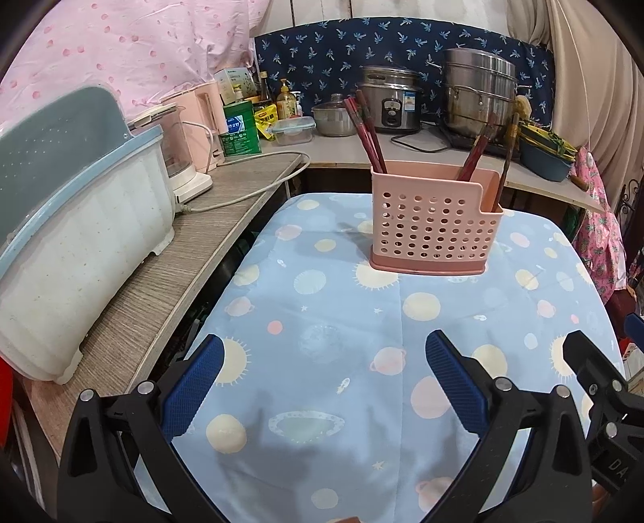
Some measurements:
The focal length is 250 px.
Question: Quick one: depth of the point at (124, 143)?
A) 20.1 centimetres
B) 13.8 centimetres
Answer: A

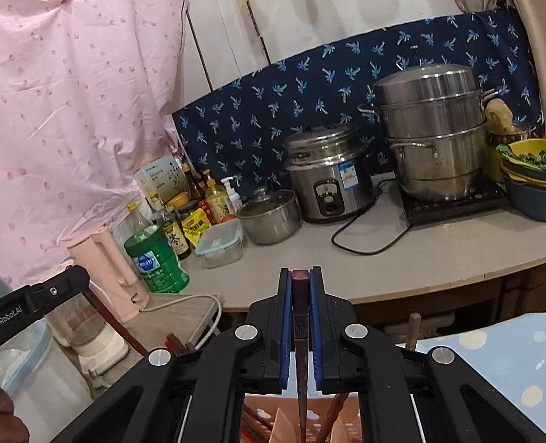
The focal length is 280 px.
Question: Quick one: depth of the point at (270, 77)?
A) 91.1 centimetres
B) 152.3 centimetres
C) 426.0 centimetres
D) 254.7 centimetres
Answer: A

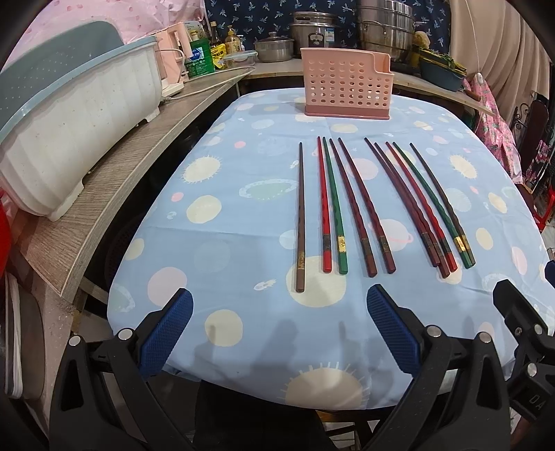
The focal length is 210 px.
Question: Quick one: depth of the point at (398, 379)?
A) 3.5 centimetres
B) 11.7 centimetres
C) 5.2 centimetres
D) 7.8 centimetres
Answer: B

